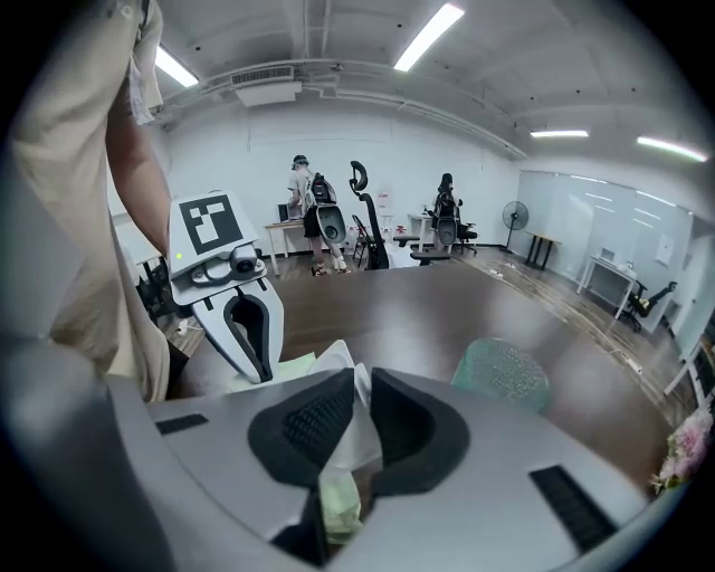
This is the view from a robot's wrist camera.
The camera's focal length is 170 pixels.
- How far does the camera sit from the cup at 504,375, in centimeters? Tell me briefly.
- The cup at 504,375 lies at roughly 10.6 centimeters from the camera.
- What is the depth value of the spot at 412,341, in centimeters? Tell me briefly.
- The camera sees the spot at 412,341 at a depth of 26.8 centimeters.
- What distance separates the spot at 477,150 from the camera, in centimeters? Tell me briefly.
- Along the camera's viewing axis, the spot at 477,150 is 287.0 centimeters out.
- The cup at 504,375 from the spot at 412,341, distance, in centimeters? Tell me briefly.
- Between the cup at 504,375 and the spot at 412,341, the distance is 16.7 centimeters.
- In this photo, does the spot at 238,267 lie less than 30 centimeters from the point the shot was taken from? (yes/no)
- Yes
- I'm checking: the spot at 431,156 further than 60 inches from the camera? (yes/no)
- Yes
